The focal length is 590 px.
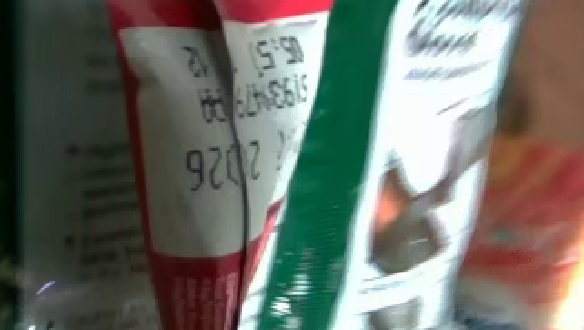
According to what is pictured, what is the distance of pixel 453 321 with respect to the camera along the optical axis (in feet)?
0.673

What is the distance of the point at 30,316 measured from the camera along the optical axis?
10.5cm

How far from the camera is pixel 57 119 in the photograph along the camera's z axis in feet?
0.322

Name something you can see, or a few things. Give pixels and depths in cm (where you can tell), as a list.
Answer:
- green package (404, 179)
- orange box (561, 261): 19.0 cm

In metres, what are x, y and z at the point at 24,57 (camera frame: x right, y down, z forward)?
(-0.045, -0.018, 0.094)

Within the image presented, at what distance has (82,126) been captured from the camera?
0.100m

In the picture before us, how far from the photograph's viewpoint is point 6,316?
0.104 metres

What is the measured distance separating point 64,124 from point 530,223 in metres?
0.152

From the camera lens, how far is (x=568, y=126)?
0.296m

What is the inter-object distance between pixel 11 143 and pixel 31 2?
2.4 centimetres

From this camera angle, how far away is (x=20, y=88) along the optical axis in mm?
95

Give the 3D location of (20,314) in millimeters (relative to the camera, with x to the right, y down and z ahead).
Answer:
(-51, 28, 104)

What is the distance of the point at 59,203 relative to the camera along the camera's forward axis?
0.333ft
